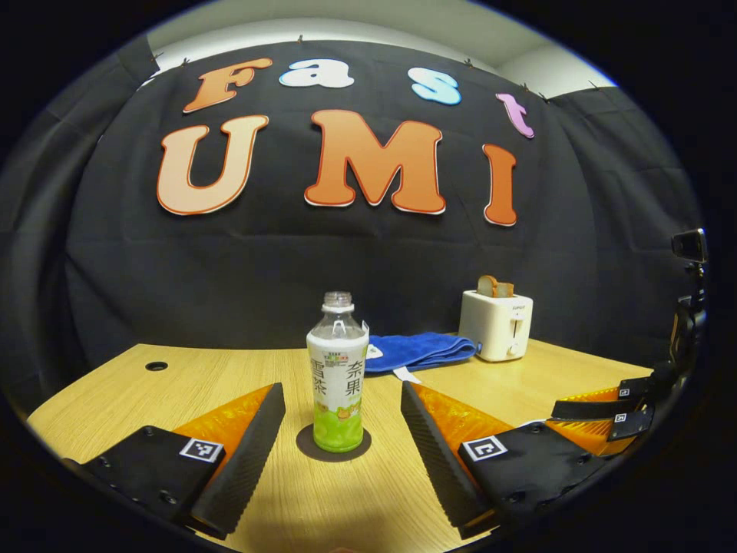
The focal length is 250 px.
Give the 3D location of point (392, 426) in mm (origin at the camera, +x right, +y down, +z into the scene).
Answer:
(42, 239, 286)

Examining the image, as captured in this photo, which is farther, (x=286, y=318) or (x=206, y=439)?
(x=286, y=318)

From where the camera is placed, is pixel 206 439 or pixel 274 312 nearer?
pixel 206 439

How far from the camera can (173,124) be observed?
1.384ft

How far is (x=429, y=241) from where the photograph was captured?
643 mm

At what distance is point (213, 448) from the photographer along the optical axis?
5.8 centimetres

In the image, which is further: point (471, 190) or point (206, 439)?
point (471, 190)

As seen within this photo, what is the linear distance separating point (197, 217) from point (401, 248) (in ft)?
1.715

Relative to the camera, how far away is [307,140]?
51.8cm

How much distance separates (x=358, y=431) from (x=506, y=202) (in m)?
0.777

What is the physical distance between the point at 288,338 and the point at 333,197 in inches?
15.99

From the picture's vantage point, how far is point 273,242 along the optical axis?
1.743ft

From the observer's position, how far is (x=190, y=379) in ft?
1.176

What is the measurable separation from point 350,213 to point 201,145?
47.3 cm

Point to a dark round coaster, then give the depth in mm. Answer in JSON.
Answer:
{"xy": [309, 451], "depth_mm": 221}

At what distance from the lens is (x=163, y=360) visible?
1.325 feet

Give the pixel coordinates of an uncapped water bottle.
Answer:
(337, 383)

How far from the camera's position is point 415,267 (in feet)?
2.108

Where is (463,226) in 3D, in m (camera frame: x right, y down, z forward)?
(0.275, -0.160, 0.657)
